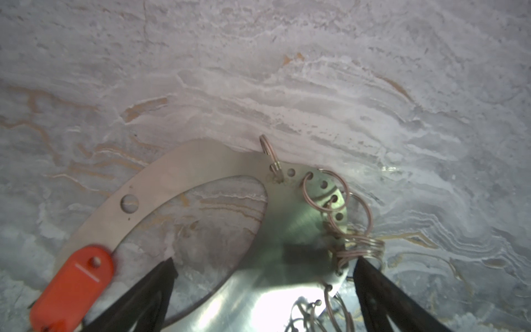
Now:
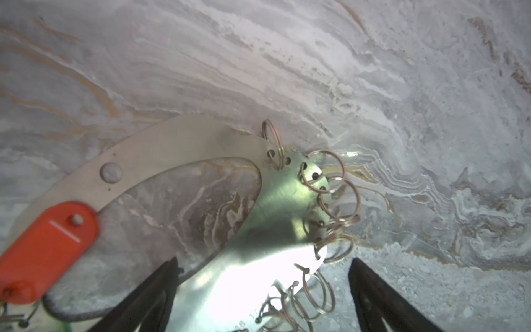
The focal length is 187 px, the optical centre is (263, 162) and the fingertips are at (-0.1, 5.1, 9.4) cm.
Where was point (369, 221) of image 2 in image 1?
[433, 290]
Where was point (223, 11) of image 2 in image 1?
[273, 106]
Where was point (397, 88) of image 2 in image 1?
[452, 148]
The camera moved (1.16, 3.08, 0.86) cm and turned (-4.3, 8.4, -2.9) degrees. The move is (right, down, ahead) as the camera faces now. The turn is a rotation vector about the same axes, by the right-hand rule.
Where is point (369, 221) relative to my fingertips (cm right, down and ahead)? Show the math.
Match in image 1: (433, 290)
Lens distortion: small
Without the rotation = (433, 290) rotated by (4.3, -8.4, 2.9) degrees = (377, 265)
Disparity in y = 265 - 221 = 44 px
Pixels from centre = 265 - 162 = 103 px
Depth = (focal length * move down - pixels from centre * move ahead) / disparity = (187 * 3.08 - 103 * 0.86) / 44 = (575.96 - 88.58) / 44 = 487.38 / 44 = 11.1 cm
Right of the camera ~ 6.3 cm
Down from the camera ~ 3.3 cm
From the fingertips = (right, down, depth) - fingertips = (6.3, 3.3, 11.1) - (-0.1, 5.1, 9.4) = (6.4, -1.8, 1.7) cm
Would the fingertips close on that exact spot? no
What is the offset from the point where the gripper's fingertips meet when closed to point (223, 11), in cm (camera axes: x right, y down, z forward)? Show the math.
Match in image 1: (273, 106)
Lens distortion: small
Without the rotation = (273, 106) rotated by (4.3, -8.4, 2.9) degrees = (249, 90)
Disparity in y = 90 - 11 = 79 px
Pixels from centre = 90 - 162 = -72 px
Depth = (focal length * move down - pixels from centre * move ahead) / disparity = (187 * 3.08 - (-72) * 0.86) / 79 = (575.96 - (-61.92)) / 79 = 637.88 / 79 = 8.1 cm
Right of the camera ~ -1.7 cm
Down from the camera ~ -6.2 cm
From the fingertips = (right, down, depth) - fingertips = (-1.7, -6.2, 8.1) - (-0.1, 5.1, 9.4) = (-1.6, -11.3, -1.3) cm
Would the fingertips close on that exact spot? no
